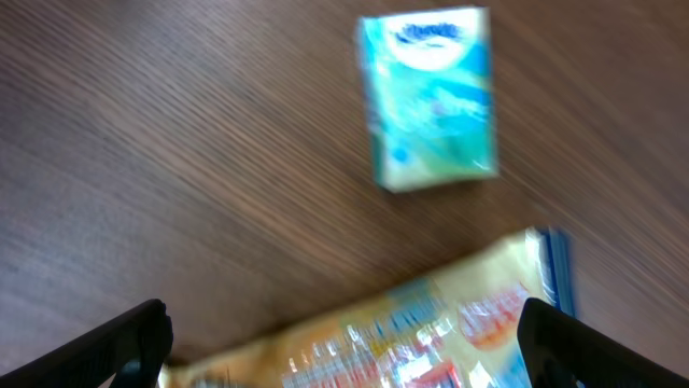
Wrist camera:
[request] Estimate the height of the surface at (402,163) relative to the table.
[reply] 2.8 centimetres
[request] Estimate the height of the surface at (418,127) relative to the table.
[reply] 2.8 centimetres
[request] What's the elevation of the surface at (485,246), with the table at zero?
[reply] 0.0 centimetres
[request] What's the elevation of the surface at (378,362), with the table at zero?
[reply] 2.9 centimetres
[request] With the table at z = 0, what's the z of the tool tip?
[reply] 8.9 centimetres
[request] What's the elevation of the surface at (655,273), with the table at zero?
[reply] 0.0 centimetres
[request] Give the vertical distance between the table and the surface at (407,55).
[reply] 2.6 centimetres
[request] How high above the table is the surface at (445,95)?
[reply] 2.8 centimetres
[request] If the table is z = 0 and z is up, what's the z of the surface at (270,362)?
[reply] 1.9 centimetres
